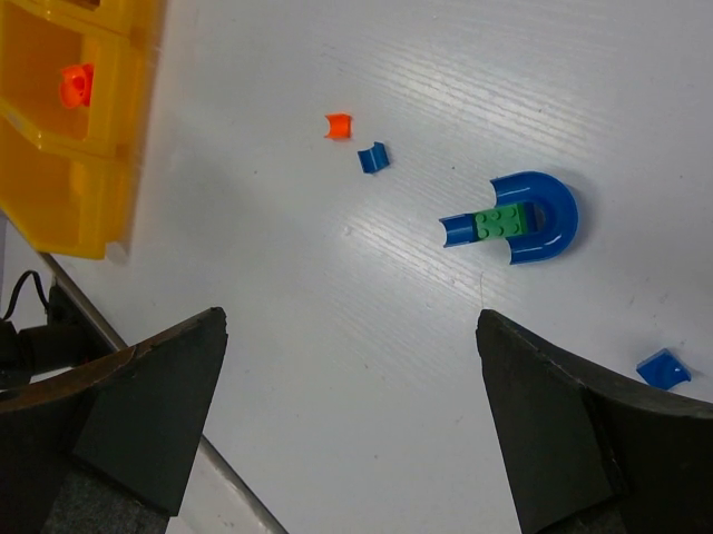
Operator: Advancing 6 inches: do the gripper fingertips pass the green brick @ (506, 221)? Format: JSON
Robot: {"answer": true}
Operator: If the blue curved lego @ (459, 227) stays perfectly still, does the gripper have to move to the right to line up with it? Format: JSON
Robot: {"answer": true}
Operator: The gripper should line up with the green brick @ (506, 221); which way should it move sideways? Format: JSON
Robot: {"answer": "right"}
